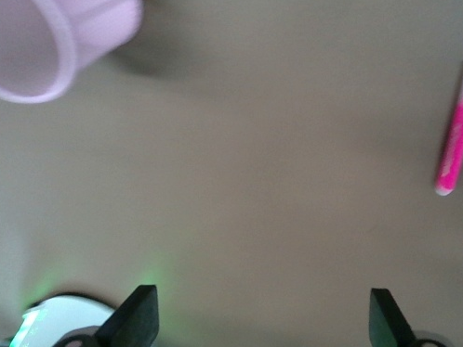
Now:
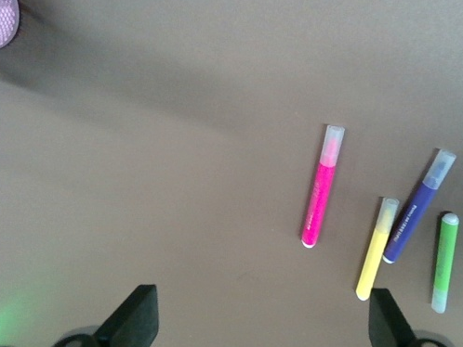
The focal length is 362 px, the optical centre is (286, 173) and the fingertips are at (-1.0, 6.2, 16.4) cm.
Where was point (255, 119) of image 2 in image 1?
[384, 68]
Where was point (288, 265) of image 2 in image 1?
[421, 216]
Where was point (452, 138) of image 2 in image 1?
out of view
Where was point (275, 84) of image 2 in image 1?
[407, 26]
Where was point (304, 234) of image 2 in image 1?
[439, 182]
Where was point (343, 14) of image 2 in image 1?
out of view
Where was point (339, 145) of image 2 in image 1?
out of view
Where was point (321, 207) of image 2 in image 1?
[460, 151]
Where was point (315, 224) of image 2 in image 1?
[452, 170]
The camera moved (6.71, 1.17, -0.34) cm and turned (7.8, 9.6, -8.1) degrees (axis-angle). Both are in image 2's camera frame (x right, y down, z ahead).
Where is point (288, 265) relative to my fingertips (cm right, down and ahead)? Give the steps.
Match in image 1: (421, 216)
Lens distortion: small
With the camera's turn undone = (421, 216) rotated by (-7.8, -9.6, 8.1) degrees = (348, 278)
Disparity in x = 348 − 288 = 60 px
Pixels from centre = 348 − 286 = 62 px
Depth = (focal length × move right − pixels from centre × move ahead) ÷ disparity = (362 × 6.71 − 62 × (-0.34)) ÷ 60 = (2429.02 − (-21.08)) ÷ 60 = 2450.1 ÷ 60 = 40.8 cm
Right of the camera ≈ 0.3 cm
Down from the camera ≈ 10.5 cm
Offset = (right, down, depth) − fingertips = (0.3, 10.5, 40.8) − (-1.0, 6.2, 16.4) = (1.3, 4.3, 24.4) cm
If I closed now, would that point be between the fingertips? no
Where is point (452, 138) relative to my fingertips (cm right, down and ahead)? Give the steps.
Match in image 1: out of view, so can't triangulate
Estimated depth ≈ 32.0 cm
Right of the camera = (x − centre x) × depth ÷ focal length = (452 − 286) × 32.0 ÷ 362 = 14.7 cm
Down from the camera = (y − centre y) × depth ÷ focal length = (138 − 173) × 32.0 ÷ 362 = -3.1 cm
Offset = (right, down, depth) − fingertips = (14.7, -3.1, 32.0) − (-1.0, 6.2, 16.4) = (15.7, -9.3, 15.6) cm
If I closed now, would that point be between the fingertips? no
